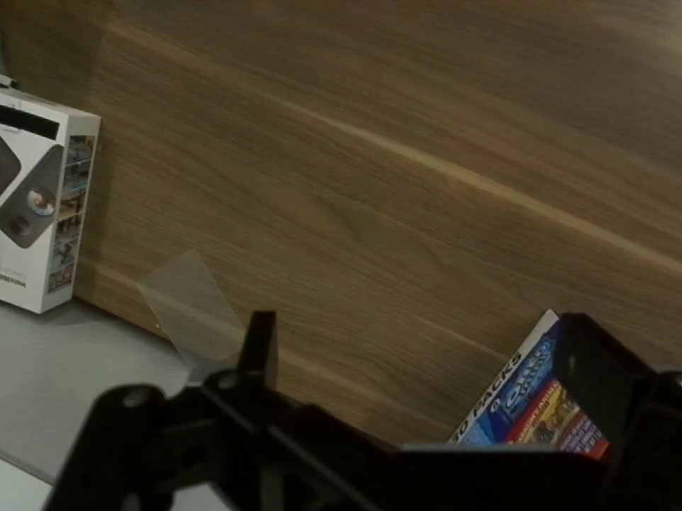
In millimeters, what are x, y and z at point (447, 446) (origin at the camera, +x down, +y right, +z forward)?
(224, 125, 617)

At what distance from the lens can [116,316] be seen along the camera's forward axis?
0.66 metres

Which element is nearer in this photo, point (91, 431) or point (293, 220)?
point (91, 431)

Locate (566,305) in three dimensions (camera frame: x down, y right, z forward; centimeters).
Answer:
(5.3, 23.6, 55.6)

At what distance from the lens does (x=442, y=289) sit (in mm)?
573

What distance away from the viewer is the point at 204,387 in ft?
0.37

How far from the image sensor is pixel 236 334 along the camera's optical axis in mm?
629

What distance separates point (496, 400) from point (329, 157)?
32.1 centimetres

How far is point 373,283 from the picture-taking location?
22.99 inches

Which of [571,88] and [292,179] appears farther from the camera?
[292,179]

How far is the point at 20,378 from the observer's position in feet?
1.71

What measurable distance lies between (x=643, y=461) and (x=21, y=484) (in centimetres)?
49.6

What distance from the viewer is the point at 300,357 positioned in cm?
62.1

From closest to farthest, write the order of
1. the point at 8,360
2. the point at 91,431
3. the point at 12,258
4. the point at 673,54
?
the point at 91,431 → the point at 673,54 → the point at 8,360 → the point at 12,258

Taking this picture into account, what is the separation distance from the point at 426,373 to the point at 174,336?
311 millimetres

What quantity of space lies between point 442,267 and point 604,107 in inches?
8.52

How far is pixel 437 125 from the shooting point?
0.53 m

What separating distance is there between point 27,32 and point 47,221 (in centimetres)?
21.9

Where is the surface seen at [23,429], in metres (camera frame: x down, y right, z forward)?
(0.161, -0.295, 0.471)

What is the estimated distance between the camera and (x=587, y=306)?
55.3 centimetres

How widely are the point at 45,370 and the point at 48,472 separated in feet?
0.45

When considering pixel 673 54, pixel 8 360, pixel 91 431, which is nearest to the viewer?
pixel 91 431

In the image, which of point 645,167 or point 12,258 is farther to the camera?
point 12,258
